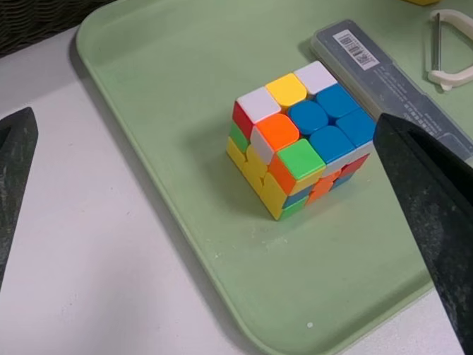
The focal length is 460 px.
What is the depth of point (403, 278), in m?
0.246
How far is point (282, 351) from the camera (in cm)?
22.9
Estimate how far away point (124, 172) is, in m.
0.283
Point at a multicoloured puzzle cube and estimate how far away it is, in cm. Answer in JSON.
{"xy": [299, 146], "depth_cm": 22.4}
